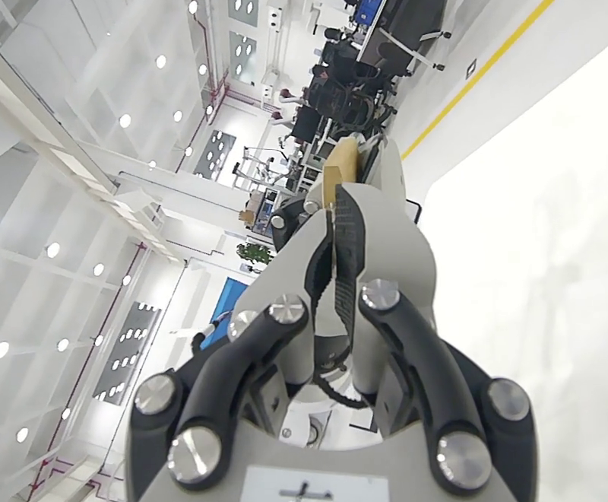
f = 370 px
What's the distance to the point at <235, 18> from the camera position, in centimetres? ~656.4 centimetres.
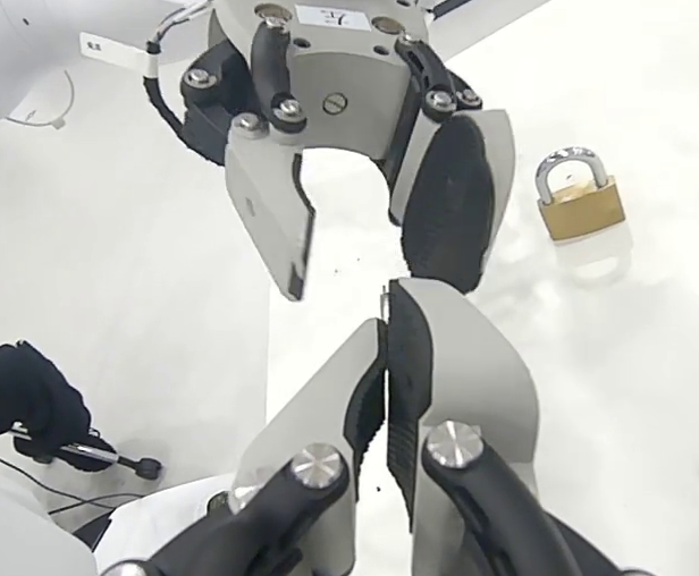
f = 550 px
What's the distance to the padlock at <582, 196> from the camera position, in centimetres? ~31.1 centimetres.
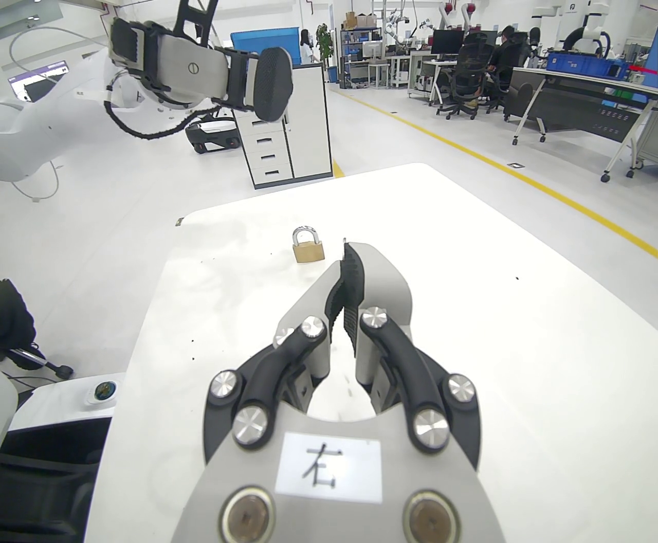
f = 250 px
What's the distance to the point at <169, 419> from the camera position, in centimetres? ~23.9 centimetres.
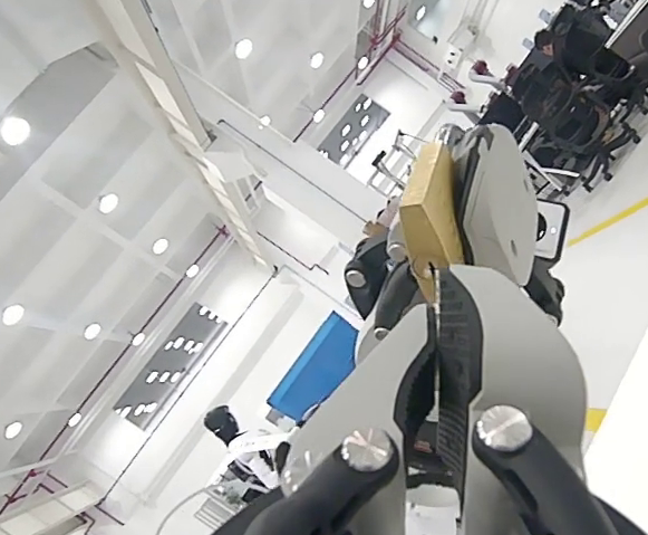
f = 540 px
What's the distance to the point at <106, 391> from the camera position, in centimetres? ~751.6 centimetres.
